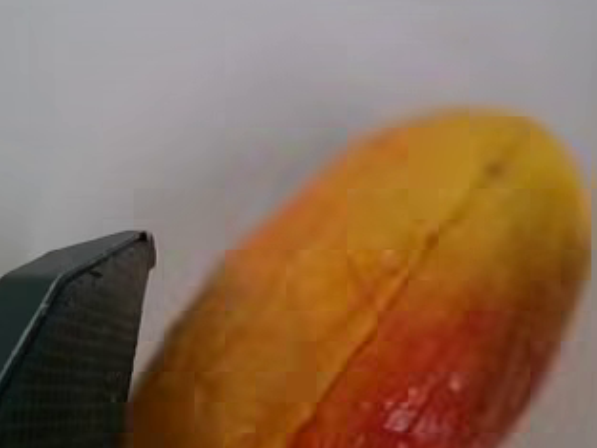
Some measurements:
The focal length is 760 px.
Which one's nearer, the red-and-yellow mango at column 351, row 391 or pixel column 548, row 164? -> red-and-yellow mango at column 351, row 391
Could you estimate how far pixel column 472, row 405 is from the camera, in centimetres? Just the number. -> 8.9
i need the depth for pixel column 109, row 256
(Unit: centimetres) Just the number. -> 8.2
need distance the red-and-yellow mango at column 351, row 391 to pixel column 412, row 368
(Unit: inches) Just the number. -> 0.4
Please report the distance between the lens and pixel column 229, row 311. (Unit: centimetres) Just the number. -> 9.0
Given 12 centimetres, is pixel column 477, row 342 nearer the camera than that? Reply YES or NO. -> YES.
